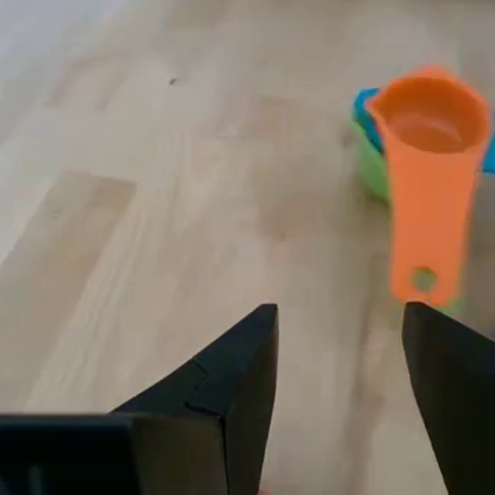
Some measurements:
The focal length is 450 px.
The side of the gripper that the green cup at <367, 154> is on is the right.
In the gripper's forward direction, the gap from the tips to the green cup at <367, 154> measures fifteen centimetres.
